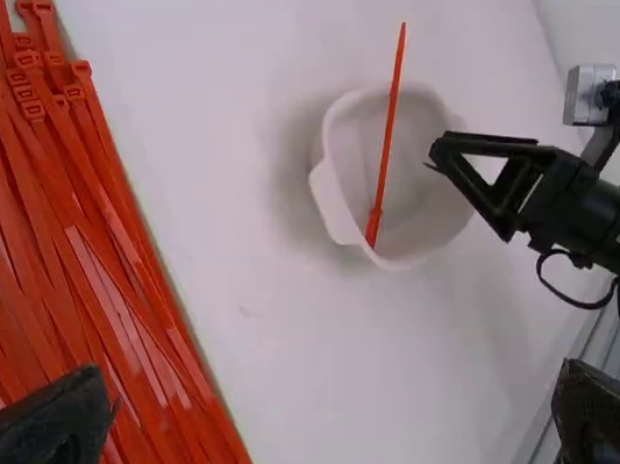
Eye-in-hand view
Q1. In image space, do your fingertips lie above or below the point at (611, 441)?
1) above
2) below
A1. 1)

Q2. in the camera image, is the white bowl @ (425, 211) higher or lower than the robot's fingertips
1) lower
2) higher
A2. 2)

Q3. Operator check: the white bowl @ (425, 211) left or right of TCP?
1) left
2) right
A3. 2)

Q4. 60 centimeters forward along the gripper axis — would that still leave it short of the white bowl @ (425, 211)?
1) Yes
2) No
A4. 2)

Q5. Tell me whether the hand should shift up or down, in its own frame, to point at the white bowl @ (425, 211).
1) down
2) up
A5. 1)

